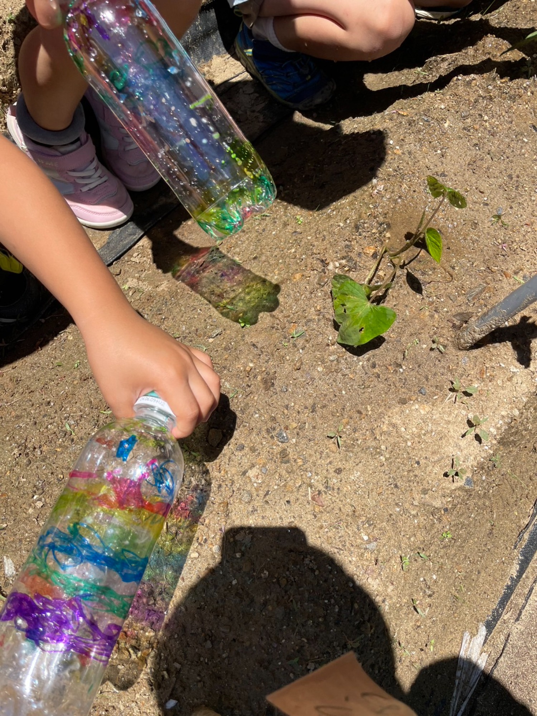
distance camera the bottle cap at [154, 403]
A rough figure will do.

Roughly 50 cm from the viewpoint.

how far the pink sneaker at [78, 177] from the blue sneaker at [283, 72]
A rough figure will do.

Looks like 27 cm.

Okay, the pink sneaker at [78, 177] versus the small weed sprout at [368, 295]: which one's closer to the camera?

That would be the small weed sprout.

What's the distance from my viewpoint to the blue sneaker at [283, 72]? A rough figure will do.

82 cm from the camera.

